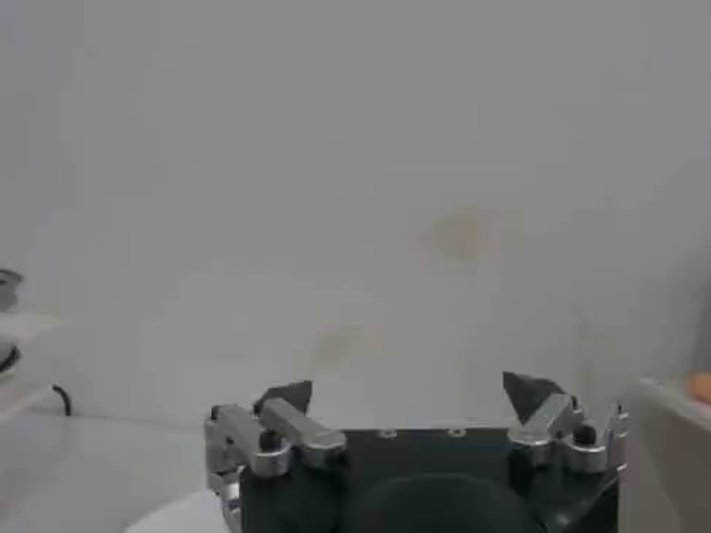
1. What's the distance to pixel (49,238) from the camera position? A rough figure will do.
It's 0.68 m away.
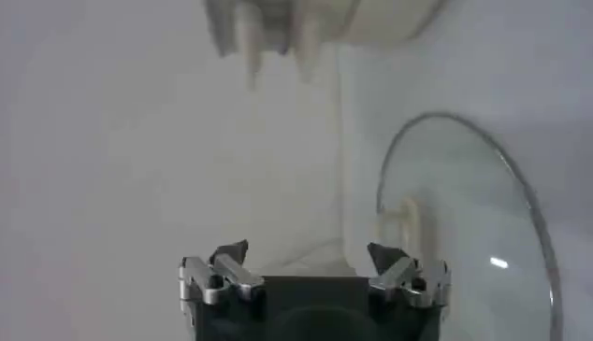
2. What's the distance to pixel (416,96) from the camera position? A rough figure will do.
It's 0.35 m away.
